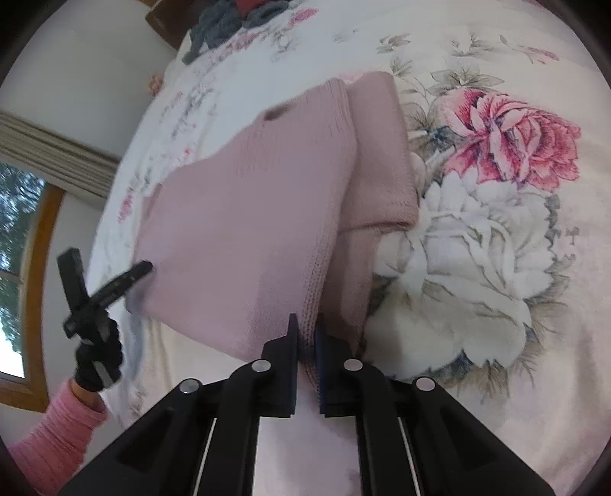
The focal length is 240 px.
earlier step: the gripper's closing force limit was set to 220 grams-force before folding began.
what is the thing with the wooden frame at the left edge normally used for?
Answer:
letting in light and air
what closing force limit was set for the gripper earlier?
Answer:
it was set to 220 grams-force.
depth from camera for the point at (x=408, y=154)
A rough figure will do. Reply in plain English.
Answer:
I'd estimate 144 millimeters.
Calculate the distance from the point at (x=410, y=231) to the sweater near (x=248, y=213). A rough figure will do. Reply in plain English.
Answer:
I get 145 millimeters.
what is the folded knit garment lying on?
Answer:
it's lying on a bedspread with a flower print.
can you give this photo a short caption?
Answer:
a partly folded pink knit garment lies on a floral bedspread in front of a robot gripper.
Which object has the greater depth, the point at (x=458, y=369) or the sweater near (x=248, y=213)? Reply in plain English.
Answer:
That's the sweater near (x=248, y=213).
